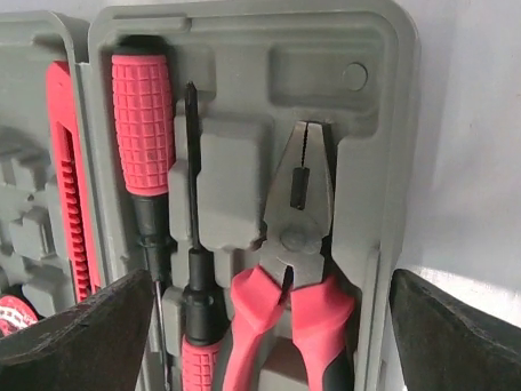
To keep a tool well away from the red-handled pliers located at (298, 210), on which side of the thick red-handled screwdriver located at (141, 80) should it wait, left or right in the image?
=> left
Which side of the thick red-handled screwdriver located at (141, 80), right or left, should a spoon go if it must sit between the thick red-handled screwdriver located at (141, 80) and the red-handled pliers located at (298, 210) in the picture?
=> right
